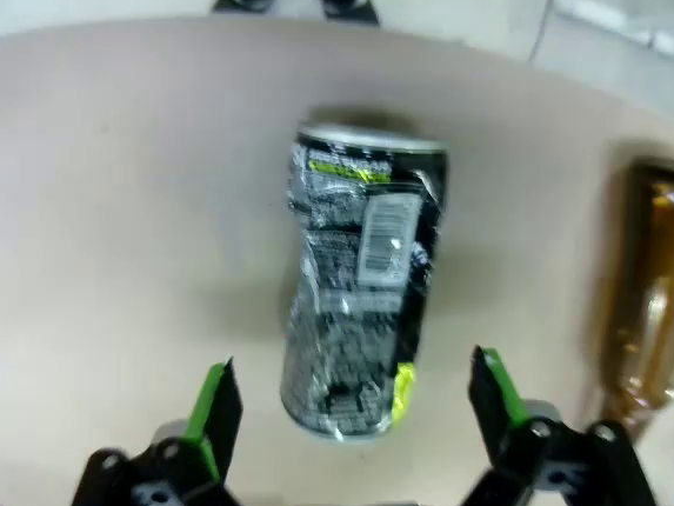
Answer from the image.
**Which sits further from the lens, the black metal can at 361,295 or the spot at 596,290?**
the spot at 596,290

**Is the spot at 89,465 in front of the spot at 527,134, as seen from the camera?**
yep

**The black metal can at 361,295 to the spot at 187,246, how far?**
83 mm

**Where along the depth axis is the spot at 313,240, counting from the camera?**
126 mm

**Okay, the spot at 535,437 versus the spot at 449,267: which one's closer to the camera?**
the spot at 535,437

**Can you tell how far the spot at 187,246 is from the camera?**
171 mm

